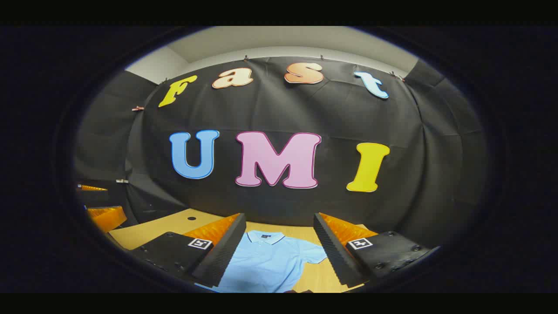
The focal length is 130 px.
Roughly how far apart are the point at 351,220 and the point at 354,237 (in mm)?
712

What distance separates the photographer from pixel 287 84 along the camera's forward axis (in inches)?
19.26

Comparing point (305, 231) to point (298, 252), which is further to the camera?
point (305, 231)

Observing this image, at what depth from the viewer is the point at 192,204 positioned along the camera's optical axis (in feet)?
2.294

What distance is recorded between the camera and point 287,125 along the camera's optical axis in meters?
0.529

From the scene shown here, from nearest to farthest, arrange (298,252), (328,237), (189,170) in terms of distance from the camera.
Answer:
1. (328,237)
2. (298,252)
3. (189,170)

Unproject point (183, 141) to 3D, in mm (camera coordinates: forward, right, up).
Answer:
(592, -555, 174)

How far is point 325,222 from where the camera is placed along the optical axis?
11.8cm

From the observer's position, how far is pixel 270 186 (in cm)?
59.8

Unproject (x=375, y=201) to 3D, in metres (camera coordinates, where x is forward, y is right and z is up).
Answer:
(0.566, 0.549, -0.221)

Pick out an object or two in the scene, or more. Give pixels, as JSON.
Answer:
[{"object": "desk", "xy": [144, 231]}]

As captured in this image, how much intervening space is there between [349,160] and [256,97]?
0.529 meters

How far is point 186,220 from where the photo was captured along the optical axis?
1.953 ft

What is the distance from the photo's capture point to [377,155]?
0.501 metres

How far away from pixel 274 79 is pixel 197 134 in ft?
1.645

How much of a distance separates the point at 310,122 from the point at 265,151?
0.239 m

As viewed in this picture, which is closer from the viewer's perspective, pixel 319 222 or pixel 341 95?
pixel 319 222

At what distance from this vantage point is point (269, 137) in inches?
21.58
